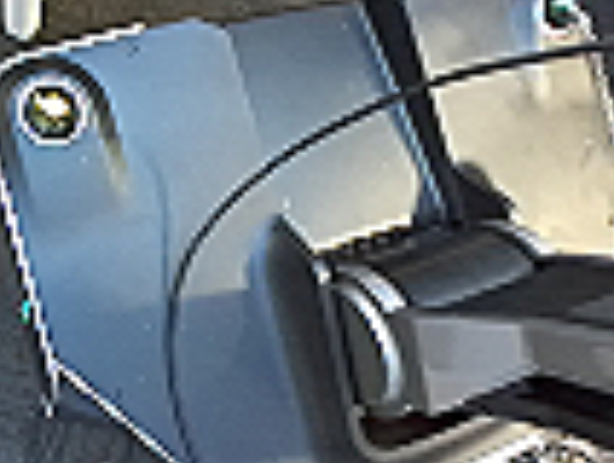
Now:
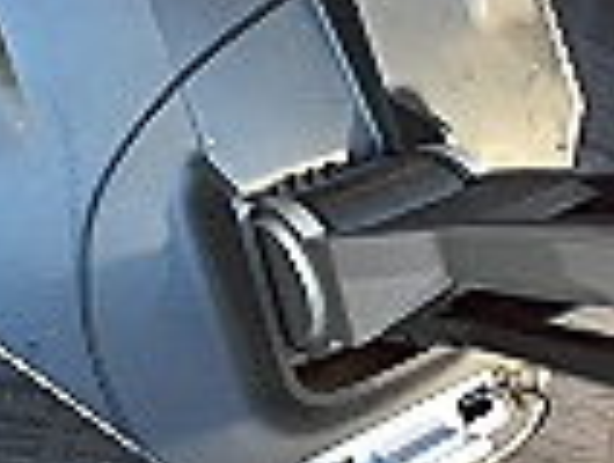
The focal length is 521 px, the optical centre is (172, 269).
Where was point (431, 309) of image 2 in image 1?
[512, 390]
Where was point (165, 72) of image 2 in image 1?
[254, 142]
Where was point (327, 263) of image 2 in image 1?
[408, 336]
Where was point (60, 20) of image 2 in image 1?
[163, 91]
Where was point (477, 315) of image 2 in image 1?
[552, 399]
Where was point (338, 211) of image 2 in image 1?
[415, 283]
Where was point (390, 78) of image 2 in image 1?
[459, 154]
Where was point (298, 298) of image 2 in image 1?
[374, 362]
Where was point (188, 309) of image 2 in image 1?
[263, 362]
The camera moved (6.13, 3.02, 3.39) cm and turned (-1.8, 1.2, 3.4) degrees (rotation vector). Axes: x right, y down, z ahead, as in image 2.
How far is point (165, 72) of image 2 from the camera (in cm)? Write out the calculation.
Same point in image 1: (254, 142)
Lens distortion: small
Without the rotation = (254, 142) rotated by (1.8, -1.2, -3.4) degrees = (235, 121)
Shift in x = 235 - 165 = 70 px
Pixels from centre = 235 - 172 = 63 px
Depth = (focal length * move right - pixels from centre * move ahead) / shift = (521 * 6.13 - 63 * 3.39) / 70 = (3193.73 - 213.57) / 70 = 2980.16 / 70 = 42.6 cm
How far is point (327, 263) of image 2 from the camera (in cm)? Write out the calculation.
Same point in image 1: (408, 336)
Lens distortion: small
Without the rotation = (408, 336) rotated by (1.8, -1.2, -3.4) degrees = (397, 305)
Shift in x = 397 - 327 = 70 px
Pixels from centre = 397 - 172 = 225 px
Depth = (focal length * move right - pixels from centre * move ahead) / shift = (521 * 6.13 - 225 * 3.39) / 70 = (3193.73 - 762.75) / 70 = 2430.98 / 70 = 34.7 cm
